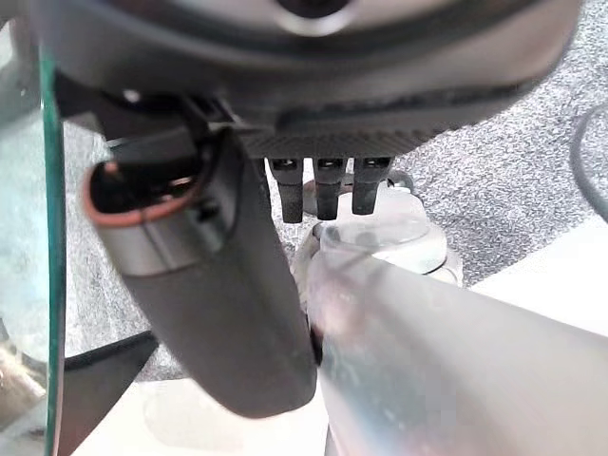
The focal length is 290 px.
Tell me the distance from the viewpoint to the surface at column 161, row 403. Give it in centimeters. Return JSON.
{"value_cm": 66.7}
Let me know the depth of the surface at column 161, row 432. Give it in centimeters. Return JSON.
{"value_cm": 69.1}
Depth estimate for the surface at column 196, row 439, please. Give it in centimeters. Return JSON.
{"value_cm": 67.2}
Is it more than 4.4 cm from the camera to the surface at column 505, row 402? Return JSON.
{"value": true}
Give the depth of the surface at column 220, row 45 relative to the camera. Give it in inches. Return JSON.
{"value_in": 1.7}
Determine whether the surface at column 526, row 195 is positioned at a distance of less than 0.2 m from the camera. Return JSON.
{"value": false}
